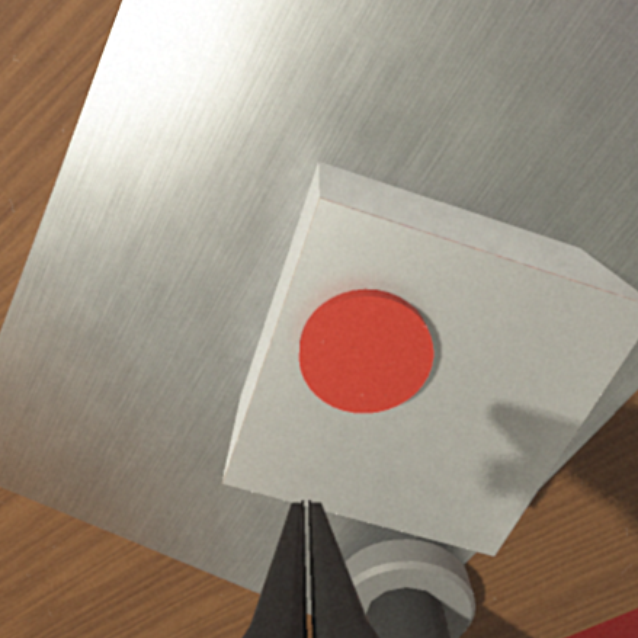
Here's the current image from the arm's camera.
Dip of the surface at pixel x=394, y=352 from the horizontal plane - 0°
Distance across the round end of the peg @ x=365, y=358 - 52 mm
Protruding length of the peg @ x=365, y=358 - 7 mm
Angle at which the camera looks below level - 64°
